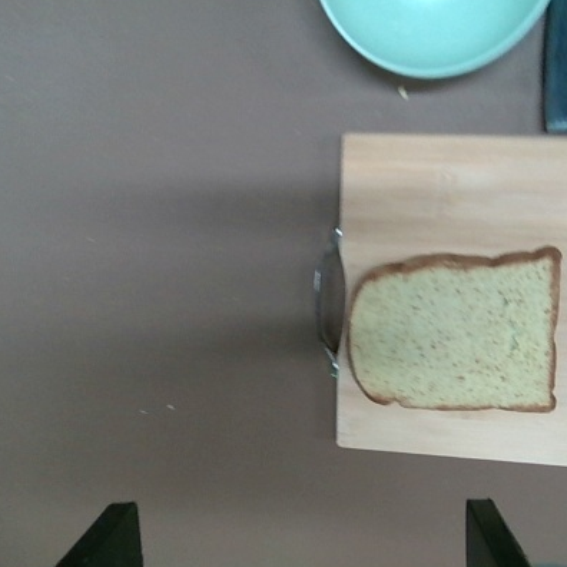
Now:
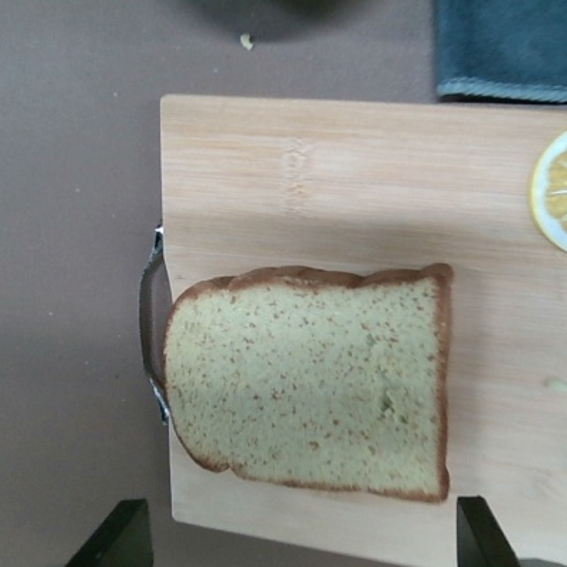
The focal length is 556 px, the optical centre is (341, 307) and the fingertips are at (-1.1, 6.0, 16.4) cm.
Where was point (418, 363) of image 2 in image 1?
[538, 316]
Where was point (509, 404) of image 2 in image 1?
out of view
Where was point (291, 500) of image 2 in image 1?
[436, 421]
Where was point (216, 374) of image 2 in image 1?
[390, 333]
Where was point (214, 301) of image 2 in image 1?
[390, 281]
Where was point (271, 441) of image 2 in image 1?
[429, 378]
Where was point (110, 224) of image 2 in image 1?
[291, 228]
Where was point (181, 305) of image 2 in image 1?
[364, 285]
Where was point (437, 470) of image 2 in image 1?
[549, 388]
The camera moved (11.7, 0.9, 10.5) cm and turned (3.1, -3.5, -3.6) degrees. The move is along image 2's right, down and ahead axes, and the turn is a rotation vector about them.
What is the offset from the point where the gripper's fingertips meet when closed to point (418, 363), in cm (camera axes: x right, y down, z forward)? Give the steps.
Same point in image 1: (538, 316)
Lens distortion: small
With the camera's turn undone = (538, 316) rotated by (-3.1, 3.5, 3.6) degrees = (576, 361)
Parallax in x = 576 - 418 = 158 px
Pixels from centre = 576 - 341 = 235 px
Depth = (focal length * move right - pixels from centre * move ahead) / parallax = (556 * 11.7 - 235 * 10.5) / 158 = (6505.2 - 2467.5) / 158 = 4037.7 / 158 = 25.6 cm
Right of the camera = (x - centre x) * depth / focal length = (418 - 341) * 25.6 / 556 = 3.5 cm
Down from the camera = (y - centre y) * depth / focal length = (363 - 307) * 25.6 / 556 = 2.6 cm
From the fingertips = (right, down, depth) - fingertips = (3.5, 2.6, 25.6) - (-1.1, 6.0, 16.4) = (4.6, -3.4, 9.2) cm
Between the fingers? no
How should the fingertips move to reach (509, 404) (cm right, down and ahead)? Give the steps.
Same point in image 1: out of view, so can't triangulate
Estimated depth ~ 26.9 cm
Right of the camera = (x - centre x) * depth / focal length = (509 - 341) * 26.9 / 556 = 8.1 cm
Down from the camera = (y - centre y) * depth / focal length = (404 - 307) * 26.9 / 556 = 4.7 cm
From the fingertips = (right, down, depth) - fingertips = (8.1, 4.7, 26.9) - (-1.1, 6.0, 16.4) = (9.2, -1.3, 10.5) cm
Between the fingers? no
